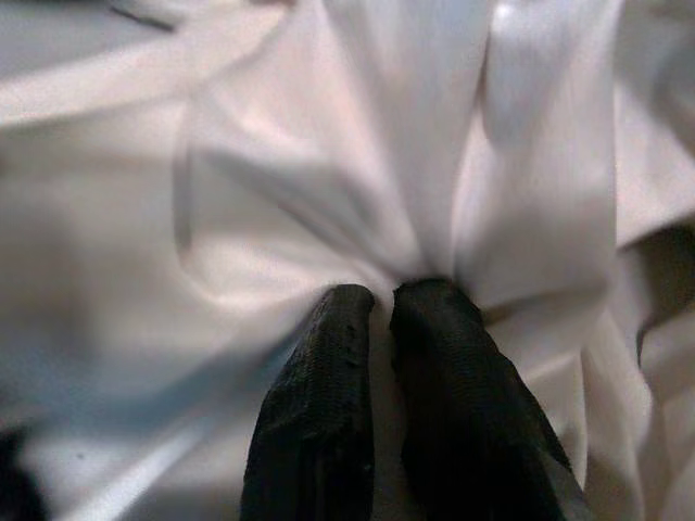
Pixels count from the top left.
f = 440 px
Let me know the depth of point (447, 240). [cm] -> Roughly 9.1 cm.
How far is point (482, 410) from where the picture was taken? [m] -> Close to 0.060 m.
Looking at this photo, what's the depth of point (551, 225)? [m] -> About 0.083 m from the camera.
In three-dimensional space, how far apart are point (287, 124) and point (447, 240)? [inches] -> That's roughly 1.7 in.
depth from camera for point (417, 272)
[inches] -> It's roughly 3.7 in from the lens.
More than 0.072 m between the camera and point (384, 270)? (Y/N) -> Y
